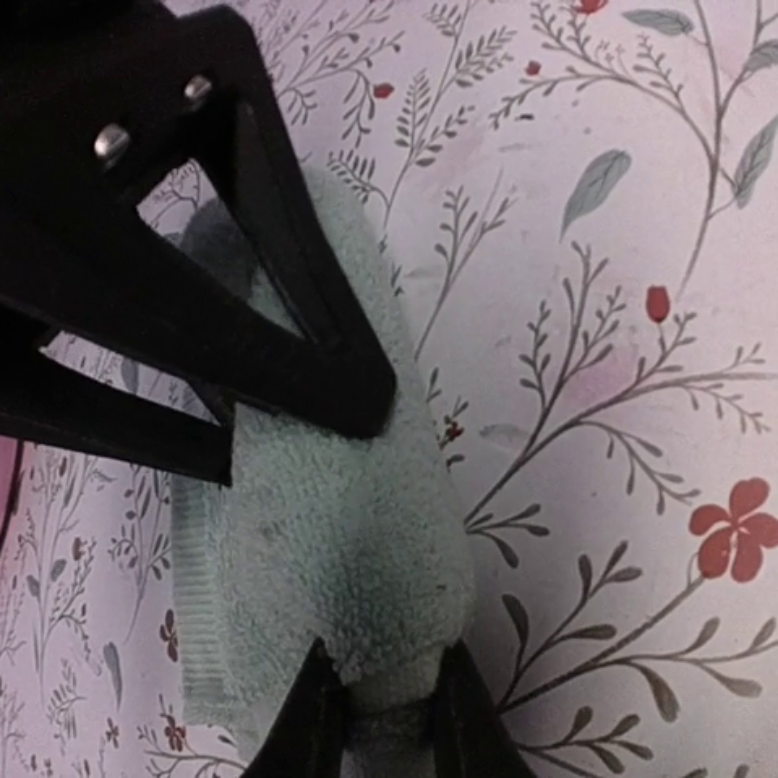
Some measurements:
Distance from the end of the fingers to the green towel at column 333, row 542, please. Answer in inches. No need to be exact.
1
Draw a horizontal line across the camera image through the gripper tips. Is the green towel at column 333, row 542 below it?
no
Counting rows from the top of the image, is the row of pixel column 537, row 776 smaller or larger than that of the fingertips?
larger
